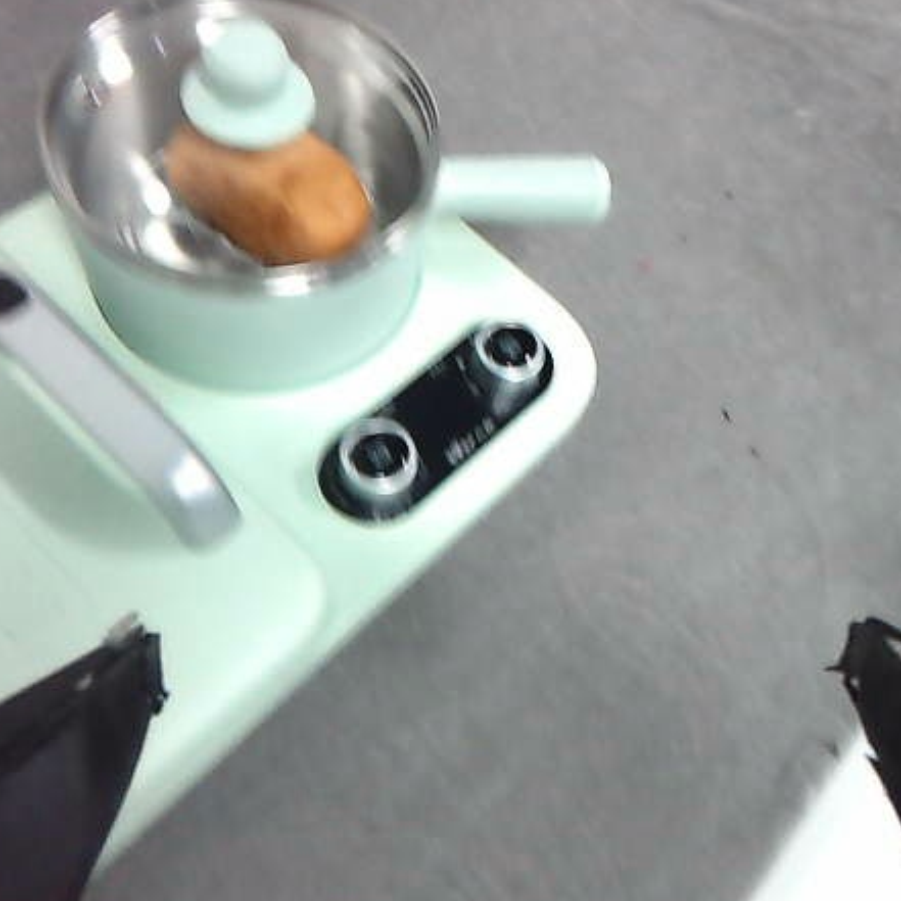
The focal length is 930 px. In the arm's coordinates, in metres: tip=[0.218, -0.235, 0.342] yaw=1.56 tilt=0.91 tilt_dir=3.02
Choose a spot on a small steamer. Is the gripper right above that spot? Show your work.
Small steamer: pixel (244, 307)
Where the gripper would land: (411, 892)
Gap right in the image ≈ -0.078 m
Gap up in the image ≈ 0.188 m
Image right, in the arm's axes = (cos(yaw), sin(yaw)) = (cos(1.56), sin(1.56)) = (0.011, 1.000)
Image up, in the arm's axes = (-sin(yaw), cos(yaw)) = (-1.000, 0.011)
Move = gap right × image right + gap up × image up = -0.078 × (0.011, 1.000) + 0.188 × (-1.000, 0.011) = (-0.189, -0.076) m
Goal = tip + move = (0.218, -0.235) + (-0.189, -0.076) = (0.029, -0.311) m
Length of the move = √((-0.189)² + (-0.076)²) = 0.204 m
Lined up (within 0.02 m)? 0.204 ≥ 0.02, so no
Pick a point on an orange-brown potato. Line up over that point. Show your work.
Orange-brown potato: pixel (270, 193)
Where the gripper would land: (411, 892)
Gap right in the image ≈ -0.073 m
Gap up in the image ≈ 0.237 m
Image right, in the arm's axes = (cos(yaw), sin(yaw)) = (cos(1.56), sin(1.56)) = (0.011, 1.000)
Image up, in the arm's axes = (-sin(yaw), cos(yaw)) = (-1.000, 0.011)
Move = gap right × image right + gap up × image up = -0.073 × (0.011, 1.000) + 0.237 × (-1.000, 0.011) = (-0.238, -0.070) m
Goal = tip + move = (0.218, -0.235) + (-0.238, -0.070) = (-0.020, -0.305) m
Length of the move = √((-0.238)² + (-0.070)²) = 0.248 m
Already lined up (within 0.02 m)? 0.248 ≥ 0.02, so no
